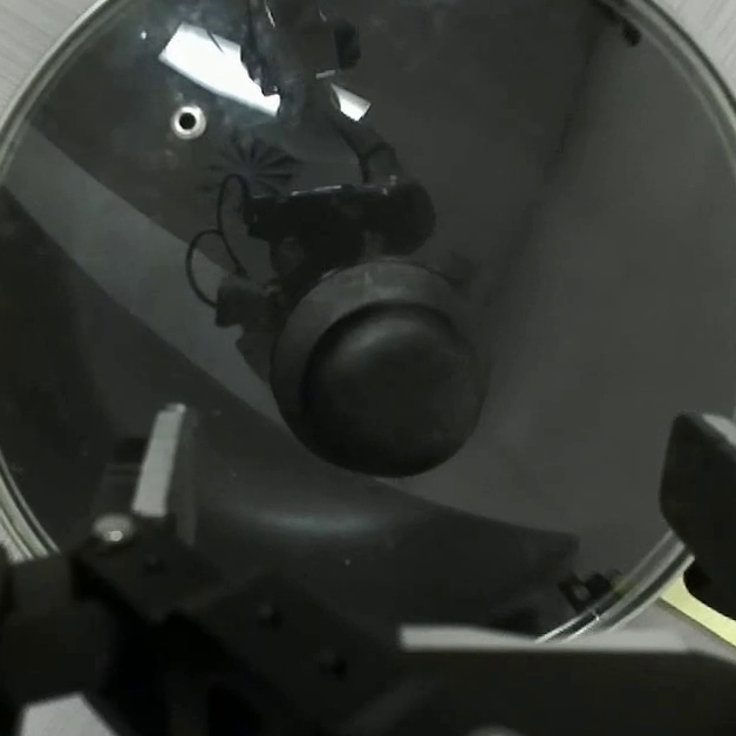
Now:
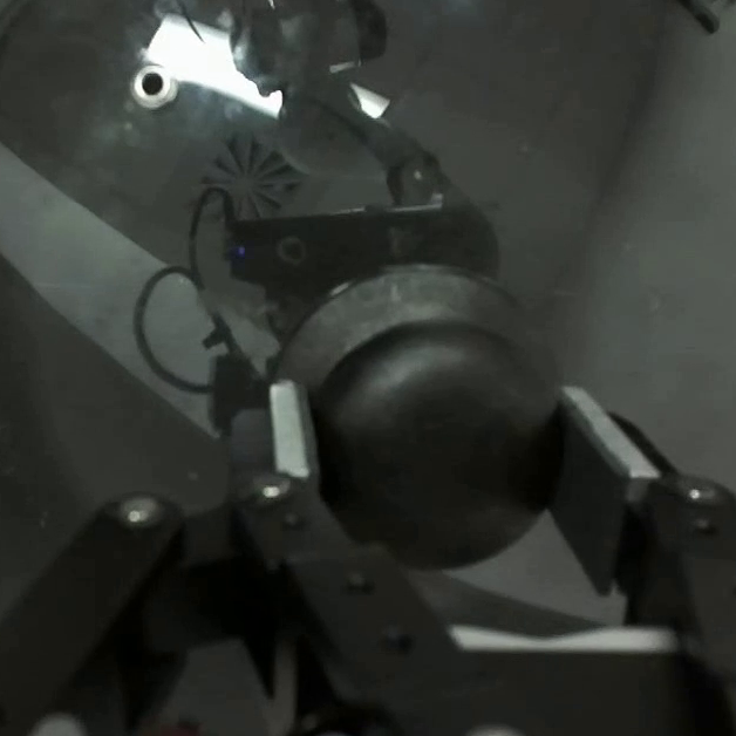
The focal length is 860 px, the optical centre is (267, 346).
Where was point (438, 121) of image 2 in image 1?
[404, 144]
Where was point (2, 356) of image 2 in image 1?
[68, 323]
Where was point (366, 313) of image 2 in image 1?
[346, 293]
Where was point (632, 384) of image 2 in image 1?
[551, 343]
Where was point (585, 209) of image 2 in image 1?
[517, 209]
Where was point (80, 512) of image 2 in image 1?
[127, 443]
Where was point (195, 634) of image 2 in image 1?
on the gripper
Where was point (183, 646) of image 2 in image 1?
on the gripper
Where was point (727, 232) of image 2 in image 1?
[624, 227]
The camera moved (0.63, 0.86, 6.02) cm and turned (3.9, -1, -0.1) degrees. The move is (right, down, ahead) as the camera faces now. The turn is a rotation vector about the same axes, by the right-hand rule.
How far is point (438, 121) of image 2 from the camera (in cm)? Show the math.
Match in image 1: (404, 144)
Lens distortion: small
Without the rotation = (404, 144) rotated by (-3.9, 1, 0.1) degrees = (418, 205)
Shift in y = 205 − 121 = 84 px
Pixels from centre = 205 − 346 = -141 px
Depth = (focal length × move down − pixels from centre × move ahead) / shift = (860 × 0.86 − (-141) × 6.02) / 84 = (739.6 − (-848.82)) / 84 = 1588.42 / 84 = 18.9 cm
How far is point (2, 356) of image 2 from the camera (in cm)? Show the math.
Match in image 1: (68, 323)
Lens distortion: small
Without the rotation = (68, 323) rotated by (-3.9, 1, 0.1) degrees = (84, 381)
Shift in x = 84 − 2 = 82 px
Pixels from centre = 84 − 267 = -183 px
Depth = (focal length × move right − pixels from centre × move ahead) / shift = (860 × 0.63 − (-183) × 6.02) / 82 = (541.8 − (-1101.66)) / 82 = 1643.46 / 82 = 20.0 cm
